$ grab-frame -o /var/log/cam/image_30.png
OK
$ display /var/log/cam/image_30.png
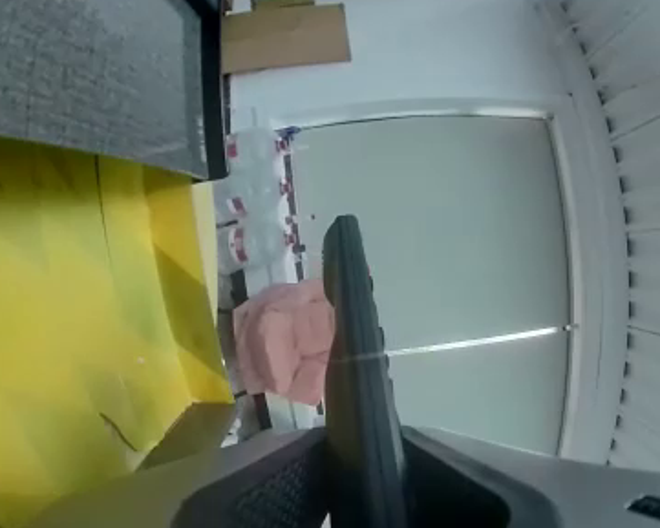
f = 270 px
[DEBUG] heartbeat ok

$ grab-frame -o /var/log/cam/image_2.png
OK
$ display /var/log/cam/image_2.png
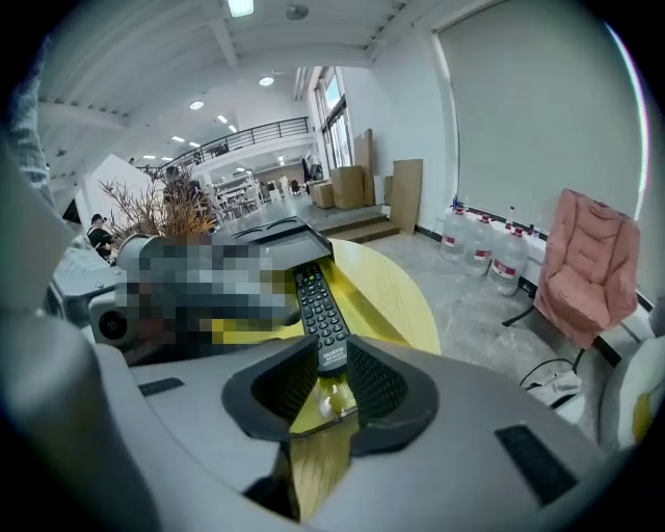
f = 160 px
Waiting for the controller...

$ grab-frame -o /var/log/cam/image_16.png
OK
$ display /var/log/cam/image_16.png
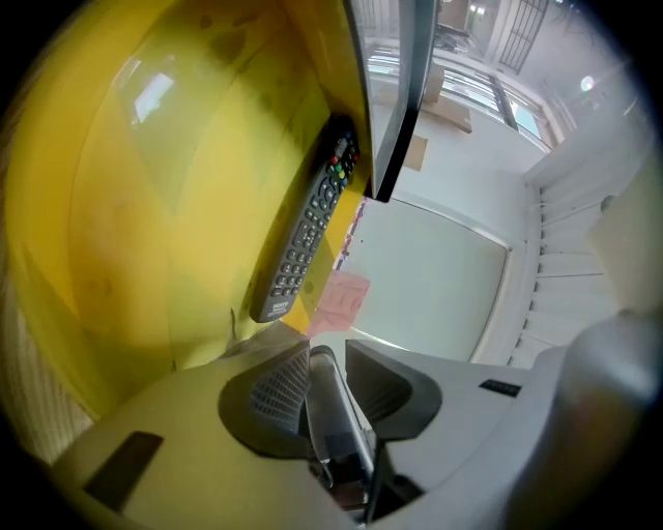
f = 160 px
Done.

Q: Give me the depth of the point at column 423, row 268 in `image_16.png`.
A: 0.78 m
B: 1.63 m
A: B
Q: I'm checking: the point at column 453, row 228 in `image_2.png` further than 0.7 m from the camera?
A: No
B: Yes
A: B
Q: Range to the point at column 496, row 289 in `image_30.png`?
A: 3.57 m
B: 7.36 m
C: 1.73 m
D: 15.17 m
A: C
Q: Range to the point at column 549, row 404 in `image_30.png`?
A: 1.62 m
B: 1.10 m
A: A
